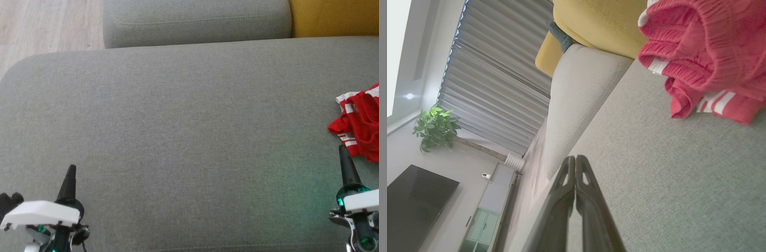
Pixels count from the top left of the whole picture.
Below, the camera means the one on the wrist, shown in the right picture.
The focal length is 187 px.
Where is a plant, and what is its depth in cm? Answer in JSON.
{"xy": [435, 126], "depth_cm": 306.3}
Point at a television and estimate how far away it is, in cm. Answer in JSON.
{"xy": [399, 211], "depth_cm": 218.0}
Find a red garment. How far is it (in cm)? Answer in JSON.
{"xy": [725, 48], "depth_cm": 11.3}
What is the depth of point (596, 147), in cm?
34.7
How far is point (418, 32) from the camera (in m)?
2.765
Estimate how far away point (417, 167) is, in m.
2.726
